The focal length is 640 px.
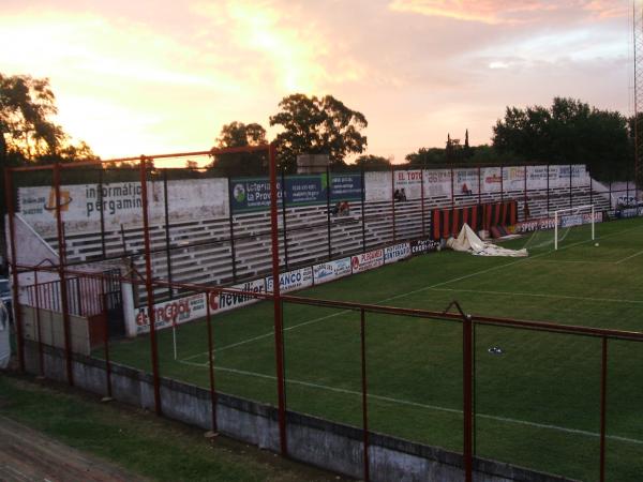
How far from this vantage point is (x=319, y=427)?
32.4ft

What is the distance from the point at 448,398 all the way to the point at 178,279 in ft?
45.8

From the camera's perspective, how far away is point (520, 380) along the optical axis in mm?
13094

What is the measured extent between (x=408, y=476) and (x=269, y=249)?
20.0 metres

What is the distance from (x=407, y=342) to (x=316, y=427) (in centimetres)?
698

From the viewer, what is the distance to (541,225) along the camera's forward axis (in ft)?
146

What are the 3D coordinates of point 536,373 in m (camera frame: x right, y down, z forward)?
(4.50, 2.77, 13.48)

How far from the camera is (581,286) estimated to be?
906 inches

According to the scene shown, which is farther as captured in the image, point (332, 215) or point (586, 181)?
point (586, 181)

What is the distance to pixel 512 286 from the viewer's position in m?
23.8

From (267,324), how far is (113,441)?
853 cm

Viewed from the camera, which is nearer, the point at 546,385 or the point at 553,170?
the point at 546,385

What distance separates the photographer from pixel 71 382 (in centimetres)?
1502

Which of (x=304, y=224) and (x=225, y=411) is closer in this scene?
(x=225, y=411)

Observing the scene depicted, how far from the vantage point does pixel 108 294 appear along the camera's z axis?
59.4 feet

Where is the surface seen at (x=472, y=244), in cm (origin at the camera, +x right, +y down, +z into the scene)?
(791, 20, 3381)

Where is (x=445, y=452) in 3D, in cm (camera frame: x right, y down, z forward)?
(161, 276, 839)

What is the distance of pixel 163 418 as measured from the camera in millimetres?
12500

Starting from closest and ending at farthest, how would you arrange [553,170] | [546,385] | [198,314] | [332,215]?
1. [546,385]
2. [198,314]
3. [332,215]
4. [553,170]

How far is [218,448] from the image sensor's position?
10.9 meters

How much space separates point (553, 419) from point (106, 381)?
9111mm

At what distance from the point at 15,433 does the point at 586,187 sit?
5607cm

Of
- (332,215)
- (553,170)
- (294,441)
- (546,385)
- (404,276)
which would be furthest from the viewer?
(553,170)
